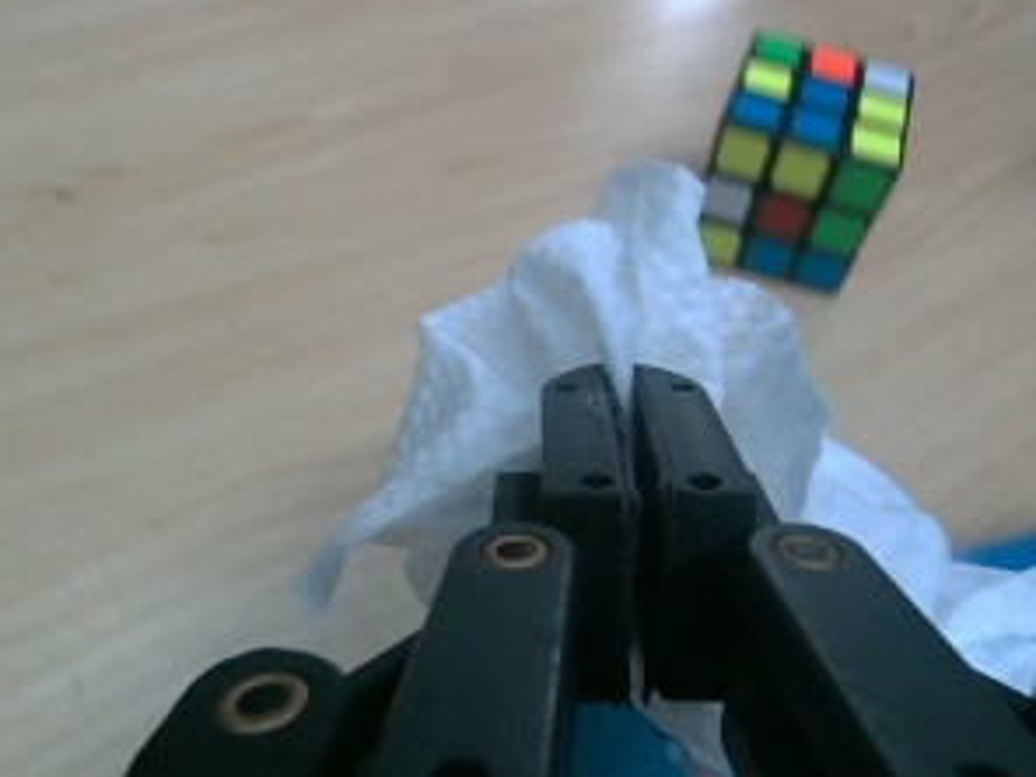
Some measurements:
In the camera image, which way should you move to go from the puzzle cube at (810,134) toward the wipe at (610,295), right or left?
Left
Is it true that the puzzle cube at (810,134) is anywhere but the right half of the image?
No
Suppose we store range-from-camera for the puzzle cube at (810,134) and the wipe. Which gets the minimum of the two ranges, the puzzle cube at (810,134) or the wipe?
The wipe
Is it correct to say that the puzzle cube at (810,134) sits farther from the camera than the wipe?
Yes
